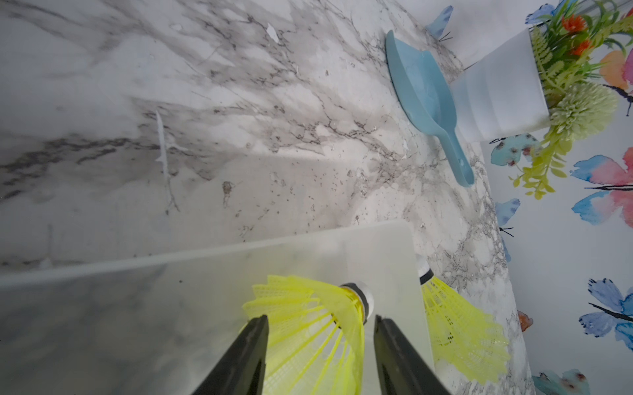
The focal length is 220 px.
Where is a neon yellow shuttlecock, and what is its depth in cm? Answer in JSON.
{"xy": [469, 342], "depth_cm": 19.7}
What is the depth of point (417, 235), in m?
0.249
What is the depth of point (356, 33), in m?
0.235
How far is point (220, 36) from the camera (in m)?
0.134
